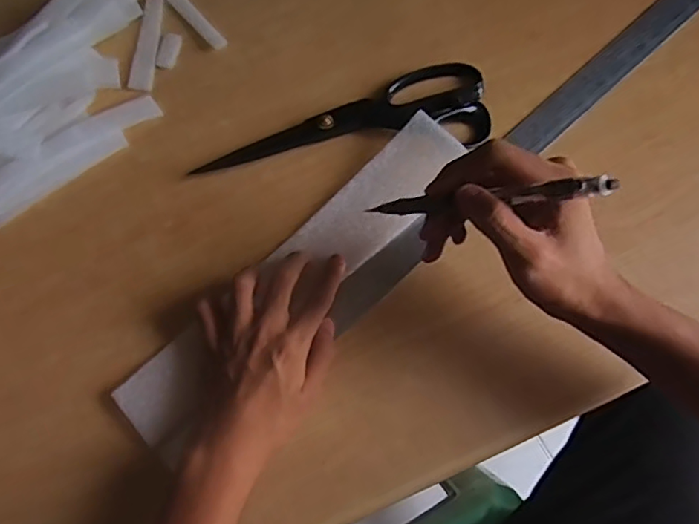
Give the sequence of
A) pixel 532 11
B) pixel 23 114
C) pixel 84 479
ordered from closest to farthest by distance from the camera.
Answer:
pixel 84 479 → pixel 23 114 → pixel 532 11

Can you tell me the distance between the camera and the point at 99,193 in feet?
1.429

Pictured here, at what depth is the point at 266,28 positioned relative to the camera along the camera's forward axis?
493 millimetres

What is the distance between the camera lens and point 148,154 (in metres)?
0.451

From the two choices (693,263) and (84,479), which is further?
(693,263)

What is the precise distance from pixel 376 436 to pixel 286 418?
0.223 ft

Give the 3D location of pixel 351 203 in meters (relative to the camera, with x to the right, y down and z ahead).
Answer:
(0.000, -0.045, 0.431)

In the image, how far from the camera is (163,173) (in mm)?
444

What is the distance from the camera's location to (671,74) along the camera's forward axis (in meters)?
0.468

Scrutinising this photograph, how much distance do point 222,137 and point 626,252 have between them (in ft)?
1.076

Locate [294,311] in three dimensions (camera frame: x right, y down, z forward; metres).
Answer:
(-0.040, 0.035, 0.380)

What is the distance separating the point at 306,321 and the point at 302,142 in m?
0.157

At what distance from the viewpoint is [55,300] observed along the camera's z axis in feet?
1.321

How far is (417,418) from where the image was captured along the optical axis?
1.264 feet

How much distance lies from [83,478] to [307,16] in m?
0.430

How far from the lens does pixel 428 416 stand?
1.268 ft

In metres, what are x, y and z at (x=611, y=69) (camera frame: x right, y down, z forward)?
(0.211, -0.157, 0.477)

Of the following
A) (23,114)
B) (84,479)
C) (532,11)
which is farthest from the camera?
(532,11)

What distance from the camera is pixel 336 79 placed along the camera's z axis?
1.578ft

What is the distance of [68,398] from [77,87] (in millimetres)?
262

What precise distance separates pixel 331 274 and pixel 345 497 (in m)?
0.158

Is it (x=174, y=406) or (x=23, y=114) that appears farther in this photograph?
(x=23, y=114)

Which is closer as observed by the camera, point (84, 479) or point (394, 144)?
point (84, 479)
